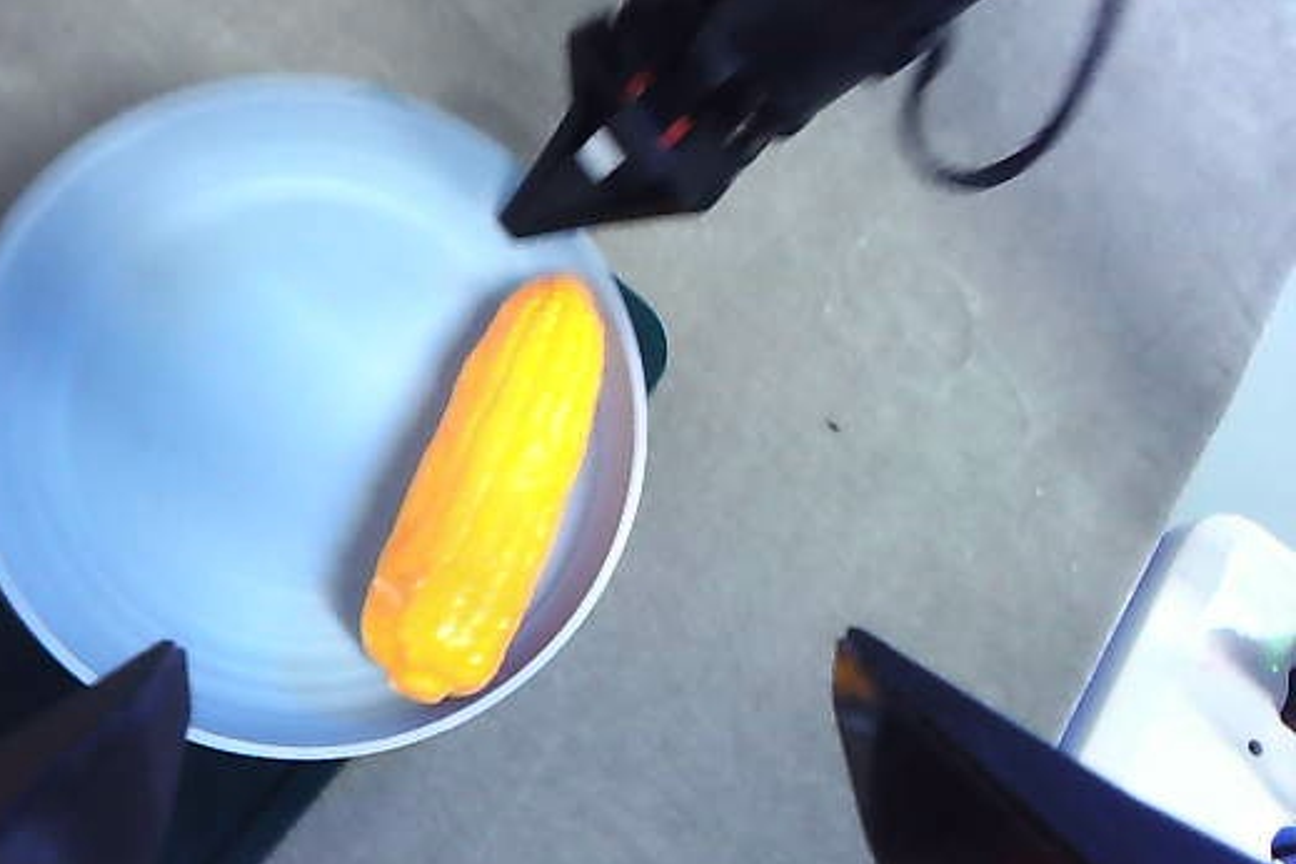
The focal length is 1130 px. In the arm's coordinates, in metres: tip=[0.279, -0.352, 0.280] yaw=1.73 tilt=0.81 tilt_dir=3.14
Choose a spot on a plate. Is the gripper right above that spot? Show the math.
Plate: at (228, 310)
Spot straight below the gripper: (384, 837)
Offset right in the picture: about -0.063 m
Offset up in the picture: about 0.165 m
Picture right, in the arm's axes = (cos(yaw), sin(yaw)) = (cos(1.73), sin(1.73)) = (-0.159, 0.987)
Picture up, in the arm's axes = (-sin(yaw), cos(yaw)) = (-0.987, -0.159)
Move = offset right * picture right + offset up * picture up = -0.063 * (-0.159, 0.987) + 0.165 * (-0.987, -0.159) = (-0.153, -0.088) m
Goal = tip + move = (0.279, -0.352) + (-0.153, -0.088) = (0.126, -0.440) m
Distance to move = sqrt((-0.153)^2 + (-0.088)^2) = 0.177 m
Lined up (within 0.02 m)? 0.177 >= 0.02, so no
